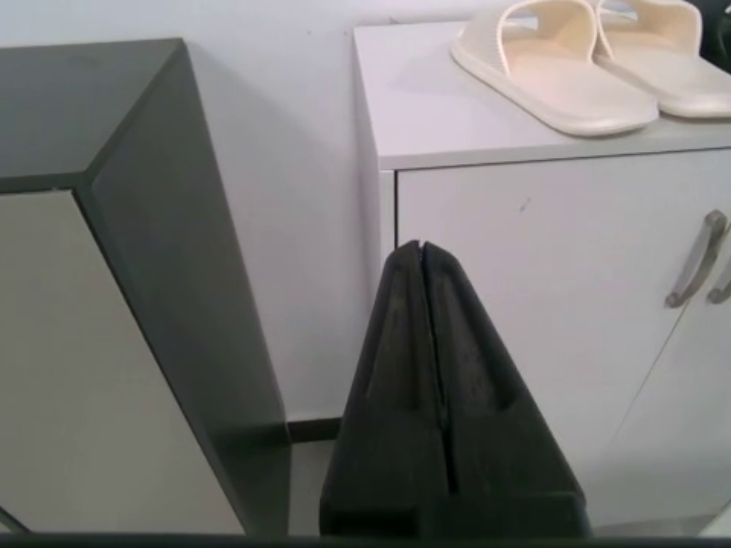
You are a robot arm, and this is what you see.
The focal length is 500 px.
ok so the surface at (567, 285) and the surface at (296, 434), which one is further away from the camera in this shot the surface at (296, 434)
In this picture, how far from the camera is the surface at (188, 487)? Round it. about 23 in
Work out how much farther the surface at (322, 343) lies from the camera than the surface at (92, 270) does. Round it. about 19 in
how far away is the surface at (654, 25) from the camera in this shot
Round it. about 17 in
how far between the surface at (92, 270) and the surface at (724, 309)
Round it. about 21 in
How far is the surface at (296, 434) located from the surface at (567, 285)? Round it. about 30 in
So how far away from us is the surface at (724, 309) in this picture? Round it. about 17 in
